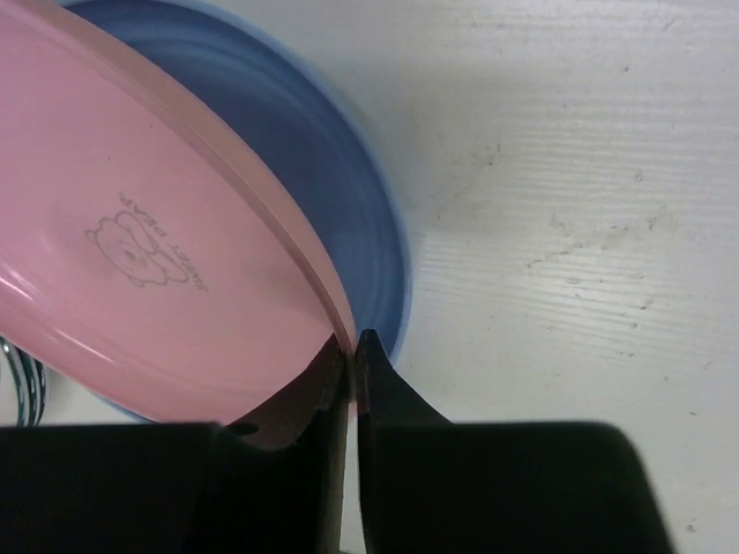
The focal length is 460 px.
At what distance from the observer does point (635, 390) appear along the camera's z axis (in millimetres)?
196

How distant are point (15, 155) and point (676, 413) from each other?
26.5 centimetres

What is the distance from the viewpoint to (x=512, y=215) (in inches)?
6.85

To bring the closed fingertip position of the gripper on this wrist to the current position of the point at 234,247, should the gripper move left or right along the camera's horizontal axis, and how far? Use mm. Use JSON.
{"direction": "left", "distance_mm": 34}

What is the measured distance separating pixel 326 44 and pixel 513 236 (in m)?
0.099

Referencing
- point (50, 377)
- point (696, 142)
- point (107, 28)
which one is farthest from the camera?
point (50, 377)

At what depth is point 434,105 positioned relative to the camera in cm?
16.3

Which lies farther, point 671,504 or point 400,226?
point 671,504

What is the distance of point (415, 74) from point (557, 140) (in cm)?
5.5

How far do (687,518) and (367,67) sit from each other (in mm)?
254

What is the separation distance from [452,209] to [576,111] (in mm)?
54

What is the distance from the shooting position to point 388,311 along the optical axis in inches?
7.99

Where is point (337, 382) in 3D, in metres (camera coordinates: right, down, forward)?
(-0.007, 0.022, 0.099)

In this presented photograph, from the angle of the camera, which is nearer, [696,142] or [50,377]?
[696,142]

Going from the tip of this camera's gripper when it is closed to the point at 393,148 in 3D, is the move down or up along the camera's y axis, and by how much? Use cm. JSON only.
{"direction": "up", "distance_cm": 6.9}

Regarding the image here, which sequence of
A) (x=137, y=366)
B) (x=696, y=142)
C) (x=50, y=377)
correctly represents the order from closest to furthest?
(x=696, y=142), (x=137, y=366), (x=50, y=377)

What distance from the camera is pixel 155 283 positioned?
0.163 meters

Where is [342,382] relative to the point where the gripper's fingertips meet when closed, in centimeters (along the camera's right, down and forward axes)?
(-0.1, 0.3, -5.2)

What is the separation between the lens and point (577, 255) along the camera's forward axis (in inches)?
6.90

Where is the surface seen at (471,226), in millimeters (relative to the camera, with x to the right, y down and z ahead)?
(39, -21, 179)

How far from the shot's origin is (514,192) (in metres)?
0.170

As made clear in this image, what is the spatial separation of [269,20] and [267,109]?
0.100 feet

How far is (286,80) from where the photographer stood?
0.554ft

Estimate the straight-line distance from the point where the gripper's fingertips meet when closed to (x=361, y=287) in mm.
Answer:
53

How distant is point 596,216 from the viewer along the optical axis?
167 mm

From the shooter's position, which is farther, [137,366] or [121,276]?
[137,366]

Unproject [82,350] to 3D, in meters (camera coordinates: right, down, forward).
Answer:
(-0.129, 0.031, 0.201)
